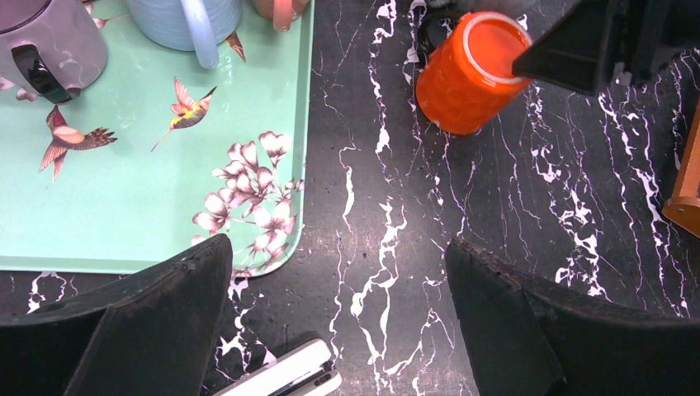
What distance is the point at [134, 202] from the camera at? approximately 11.9 in
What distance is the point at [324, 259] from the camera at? approximately 12.8 in
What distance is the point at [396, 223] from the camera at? approximately 13.6 in
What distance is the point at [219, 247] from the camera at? approximately 5.2 in
